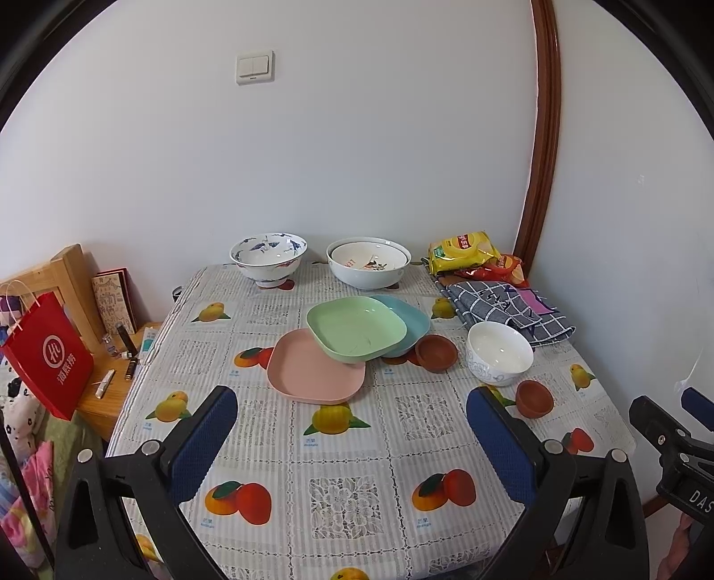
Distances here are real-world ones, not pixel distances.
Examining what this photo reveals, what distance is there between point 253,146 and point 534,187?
0.799 m

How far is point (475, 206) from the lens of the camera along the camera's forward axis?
27.63 inches

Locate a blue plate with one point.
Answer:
[408,319]

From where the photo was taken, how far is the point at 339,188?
64.1cm

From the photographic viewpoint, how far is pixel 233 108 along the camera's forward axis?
0.474 metres

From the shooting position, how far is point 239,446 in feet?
0.990

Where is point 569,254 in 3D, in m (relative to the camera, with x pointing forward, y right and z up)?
(0.590, 0.615, 0.158)

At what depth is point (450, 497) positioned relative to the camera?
25.8 centimetres

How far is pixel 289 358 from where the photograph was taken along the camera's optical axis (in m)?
0.429

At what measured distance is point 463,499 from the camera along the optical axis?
0.836ft

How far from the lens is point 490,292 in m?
0.560

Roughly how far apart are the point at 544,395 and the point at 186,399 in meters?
0.563

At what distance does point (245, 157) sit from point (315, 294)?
38.4 centimetres

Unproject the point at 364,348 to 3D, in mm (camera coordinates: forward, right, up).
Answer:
(420, 18, -58)

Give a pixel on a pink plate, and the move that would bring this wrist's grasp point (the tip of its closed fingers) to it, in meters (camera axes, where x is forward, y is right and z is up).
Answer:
(315,373), offset (0.280, -0.057, -0.061)

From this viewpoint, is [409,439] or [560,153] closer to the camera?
[409,439]

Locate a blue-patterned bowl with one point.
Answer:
(269, 258)

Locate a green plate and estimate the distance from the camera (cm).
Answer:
[357, 328], 45.6 cm

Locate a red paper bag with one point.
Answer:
(47, 357)

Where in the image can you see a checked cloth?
(509, 310)

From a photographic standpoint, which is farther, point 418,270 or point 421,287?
point 418,270

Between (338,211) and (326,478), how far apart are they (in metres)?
0.599
